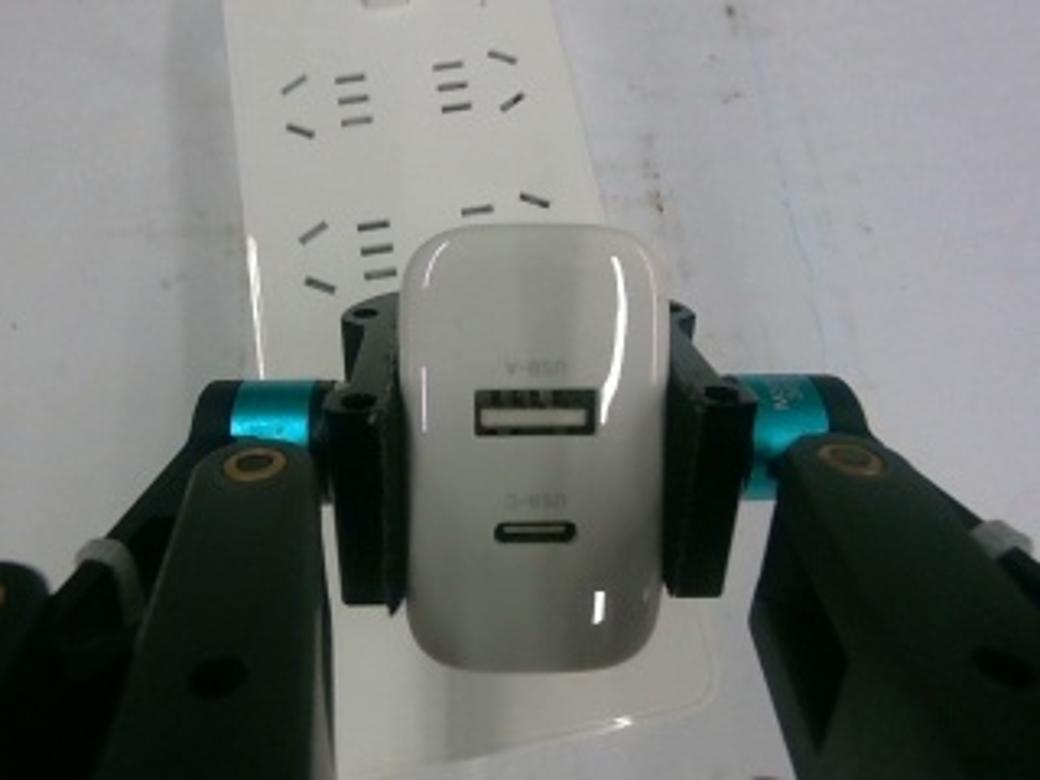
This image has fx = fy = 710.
**Question:** If the image is covered over from the bottom upward, is the power strip seen at x=411, y=138 hidden before the glossy white plug adapter seen at x=534, y=336?
**Answer:** no

**Question:** Subtracting the camera distance of the power strip seen at x=411, y=138 from that of the glossy white plug adapter seen at x=534, y=336, is the result negative or positive?
**Answer:** negative

